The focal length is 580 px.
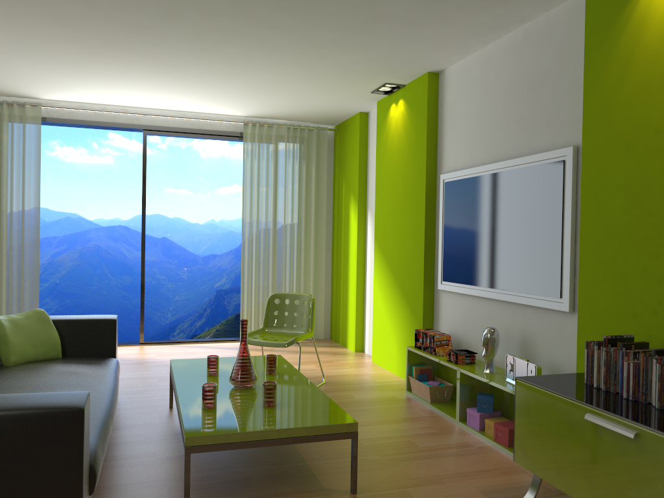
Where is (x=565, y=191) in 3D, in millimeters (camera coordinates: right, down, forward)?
(1335, -329, 3293)

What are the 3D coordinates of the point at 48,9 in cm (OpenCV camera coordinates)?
(-177, -150, 360)

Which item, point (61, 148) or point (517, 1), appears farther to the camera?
point (61, 148)

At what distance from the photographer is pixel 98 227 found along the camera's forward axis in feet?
39.4

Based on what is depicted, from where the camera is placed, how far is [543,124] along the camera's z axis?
3523 millimetres

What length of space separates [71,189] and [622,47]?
11212 mm

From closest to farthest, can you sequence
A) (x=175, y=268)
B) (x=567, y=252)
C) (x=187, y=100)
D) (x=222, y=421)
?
(x=222, y=421), (x=567, y=252), (x=187, y=100), (x=175, y=268)

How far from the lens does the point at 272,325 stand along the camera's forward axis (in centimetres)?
501

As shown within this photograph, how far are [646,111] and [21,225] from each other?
5.77 m

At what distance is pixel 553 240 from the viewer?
133 inches

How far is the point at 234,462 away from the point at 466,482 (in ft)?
4.05

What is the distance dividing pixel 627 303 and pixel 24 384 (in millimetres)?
3218

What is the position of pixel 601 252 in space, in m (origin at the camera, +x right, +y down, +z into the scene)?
(1.37, 0.02, 2.92)

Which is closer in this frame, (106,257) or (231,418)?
(231,418)

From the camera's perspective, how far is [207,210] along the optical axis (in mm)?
12715

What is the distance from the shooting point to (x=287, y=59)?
4526 millimetres

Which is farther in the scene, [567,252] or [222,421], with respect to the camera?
[567,252]

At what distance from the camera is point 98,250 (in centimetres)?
1201

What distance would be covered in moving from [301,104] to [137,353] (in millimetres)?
3129

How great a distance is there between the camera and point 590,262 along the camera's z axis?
2.99m

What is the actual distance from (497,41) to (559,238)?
1.55 m

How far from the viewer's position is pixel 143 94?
570cm

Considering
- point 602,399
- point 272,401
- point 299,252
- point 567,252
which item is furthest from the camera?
point 299,252
